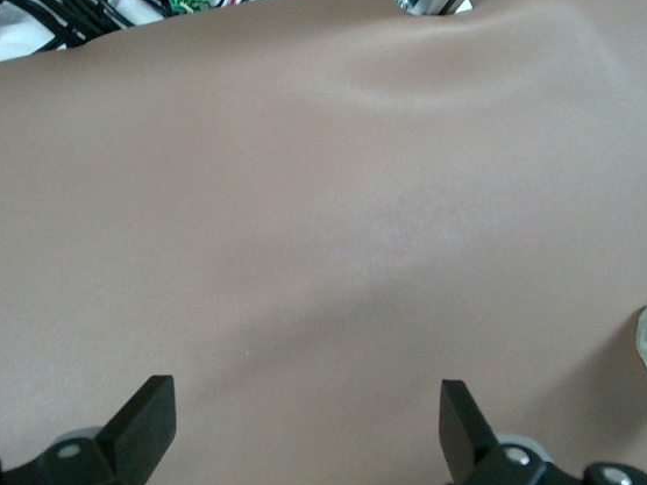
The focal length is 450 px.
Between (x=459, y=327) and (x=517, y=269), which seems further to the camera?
(x=517, y=269)

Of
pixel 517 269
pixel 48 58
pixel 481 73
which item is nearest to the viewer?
pixel 48 58

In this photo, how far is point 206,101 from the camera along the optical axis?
332mm

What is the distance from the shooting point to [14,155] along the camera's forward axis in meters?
0.294

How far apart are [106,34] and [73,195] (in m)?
0.122

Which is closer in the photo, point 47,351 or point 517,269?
point 47,351

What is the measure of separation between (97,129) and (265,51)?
0.137 meters

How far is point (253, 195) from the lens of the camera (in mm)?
328

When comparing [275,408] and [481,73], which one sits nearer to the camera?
[275,408]

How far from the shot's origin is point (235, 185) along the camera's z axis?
326 mm

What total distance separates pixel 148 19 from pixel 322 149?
6.48 inches

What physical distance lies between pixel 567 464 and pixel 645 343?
0.413 ft

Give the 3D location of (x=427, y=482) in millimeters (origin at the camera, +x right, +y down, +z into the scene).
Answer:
(75, 172, 323)

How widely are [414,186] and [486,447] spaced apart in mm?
270

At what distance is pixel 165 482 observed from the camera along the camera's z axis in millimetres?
283

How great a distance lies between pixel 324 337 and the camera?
0.323 m

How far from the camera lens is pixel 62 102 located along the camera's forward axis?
12.06 inches

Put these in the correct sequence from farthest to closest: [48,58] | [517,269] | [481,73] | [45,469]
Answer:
[481,73] → [517,269] → [48,58] → [45,469]

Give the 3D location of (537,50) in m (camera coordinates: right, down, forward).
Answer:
(0.206, -0.185, 0.422)

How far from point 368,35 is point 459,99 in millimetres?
96

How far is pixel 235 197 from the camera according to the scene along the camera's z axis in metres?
0.325

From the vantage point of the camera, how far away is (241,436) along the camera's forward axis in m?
0.299

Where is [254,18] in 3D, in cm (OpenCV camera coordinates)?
(-5.4, -17.7, 35.2)
